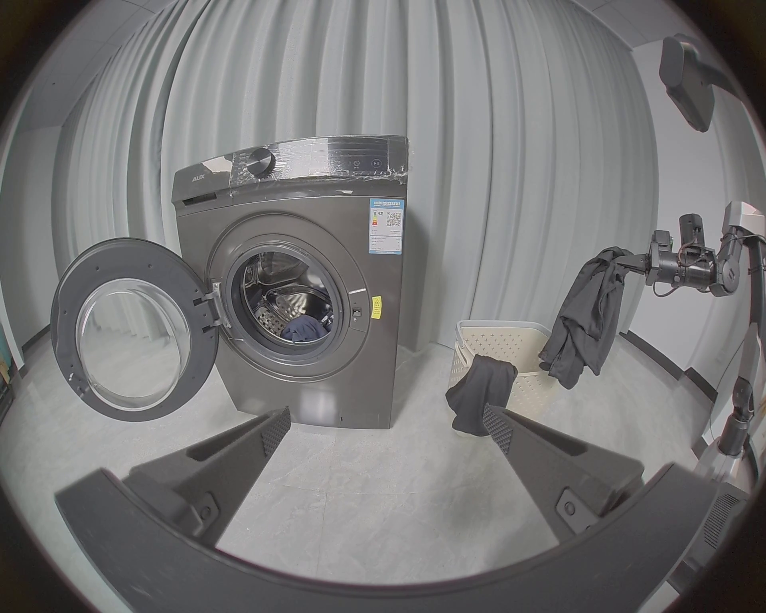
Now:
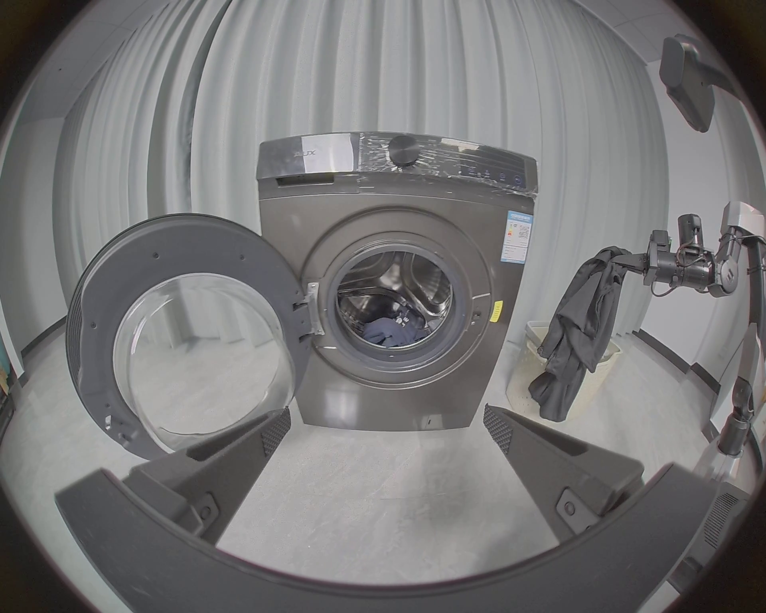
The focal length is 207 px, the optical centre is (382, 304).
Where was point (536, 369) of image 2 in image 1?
[459, 373]
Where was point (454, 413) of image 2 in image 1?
[362, 412]
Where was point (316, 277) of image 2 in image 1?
[218, 278]
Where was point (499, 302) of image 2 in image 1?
[377, 297]
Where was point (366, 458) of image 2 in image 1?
[282, 447]
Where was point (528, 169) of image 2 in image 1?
[391, 150]
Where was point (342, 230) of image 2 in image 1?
[229, 236]
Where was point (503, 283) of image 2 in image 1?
[377, 277]
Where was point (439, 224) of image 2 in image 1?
[301, 222]
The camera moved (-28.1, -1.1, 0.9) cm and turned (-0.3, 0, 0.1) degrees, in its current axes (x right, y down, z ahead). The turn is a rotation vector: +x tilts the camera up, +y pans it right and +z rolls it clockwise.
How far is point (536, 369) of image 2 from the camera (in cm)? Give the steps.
In image 1: (459, 373)
Lens distortion: too large to triangulate
Depth by eye: about 58.5 cm
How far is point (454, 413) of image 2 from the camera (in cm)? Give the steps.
In image 1: (362, 412)
Lens distortion: too large to triangulate
Depth by eye: about 59.9 cm
